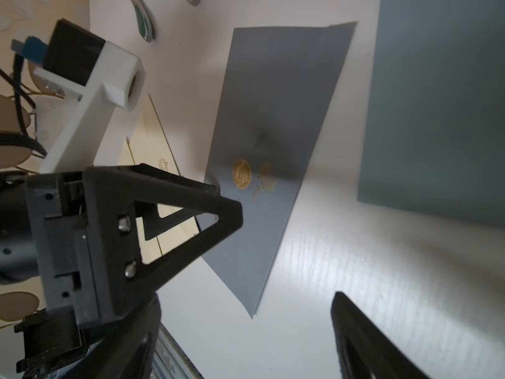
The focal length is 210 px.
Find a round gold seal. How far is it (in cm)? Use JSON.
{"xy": [241, 171], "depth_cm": 19.1}
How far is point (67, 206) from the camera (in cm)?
10.4
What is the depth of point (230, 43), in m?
0.190
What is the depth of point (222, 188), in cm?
21.0
